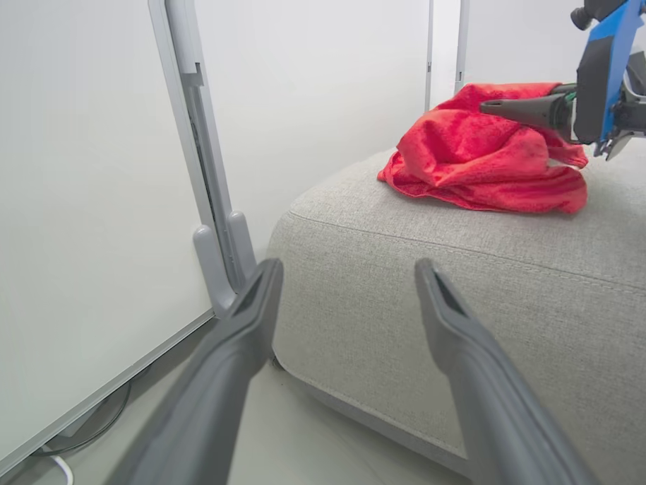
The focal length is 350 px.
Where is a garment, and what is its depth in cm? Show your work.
Pixel: (470, 160)
Opposite edges: (397, 145), (581, 148)
Size in pixels = √((581 - 397)² + (148 - 145)²) = 184 px
Real size ≈ 18.8 cm
Distance from the camera = focal length × real size / size in pixels = 350 × 18.8 / 184 = 35.8 cm
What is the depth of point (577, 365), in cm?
25.7
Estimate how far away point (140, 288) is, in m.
0.537
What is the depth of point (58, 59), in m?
0.391
